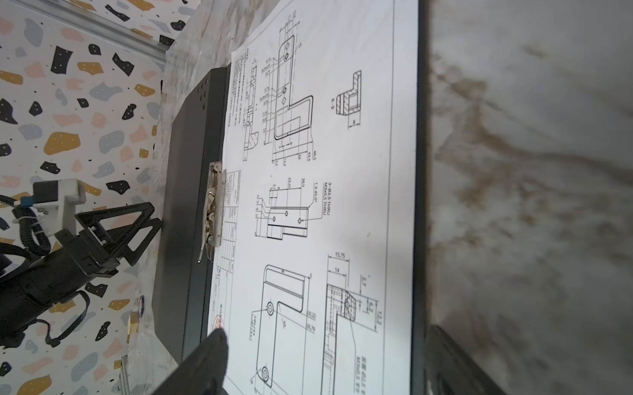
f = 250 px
the metal clip at (214, 207) distance from viewpoint	26.7 centimetres
depth of the drawing sheet at (323, 207)	14.3 centimetres
measured depth of the spot at (498, 19)	8.7 centimetres
